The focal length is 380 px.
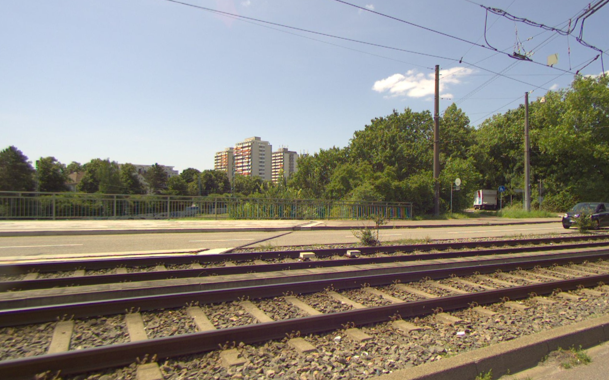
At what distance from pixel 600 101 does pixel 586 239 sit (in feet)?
154

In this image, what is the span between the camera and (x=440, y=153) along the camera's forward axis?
35739 millimetres

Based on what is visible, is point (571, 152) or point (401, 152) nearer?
point (401, 152)

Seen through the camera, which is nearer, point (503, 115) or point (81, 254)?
point (81, 254)

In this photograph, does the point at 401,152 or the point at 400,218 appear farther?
the point at 401,152

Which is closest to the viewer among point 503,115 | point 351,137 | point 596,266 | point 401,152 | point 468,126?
point 596,266

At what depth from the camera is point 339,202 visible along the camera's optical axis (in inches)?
1058

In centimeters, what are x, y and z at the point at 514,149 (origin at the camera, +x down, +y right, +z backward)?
(-614, 3333, -5922)

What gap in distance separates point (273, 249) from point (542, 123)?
5871 cm

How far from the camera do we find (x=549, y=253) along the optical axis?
8.64 metres

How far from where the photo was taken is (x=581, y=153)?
50316 mm

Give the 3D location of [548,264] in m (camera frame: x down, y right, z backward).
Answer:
(1.56, 5.29, -8.05)

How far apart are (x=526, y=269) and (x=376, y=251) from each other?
2946 millimetres

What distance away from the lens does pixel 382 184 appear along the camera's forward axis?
2783 cm

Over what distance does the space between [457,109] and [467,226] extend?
90.5 ft

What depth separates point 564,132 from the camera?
157ft

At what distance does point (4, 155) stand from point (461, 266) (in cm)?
9458

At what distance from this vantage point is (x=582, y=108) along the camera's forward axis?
4860cm

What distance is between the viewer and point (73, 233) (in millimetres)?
12425

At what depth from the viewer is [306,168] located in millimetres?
34324

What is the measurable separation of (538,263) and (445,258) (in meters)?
2.16

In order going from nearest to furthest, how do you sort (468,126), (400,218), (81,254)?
(81,254) < (400,218) < (468,126)

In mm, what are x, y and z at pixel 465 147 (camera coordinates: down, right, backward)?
(-4504, 17837, -41611)
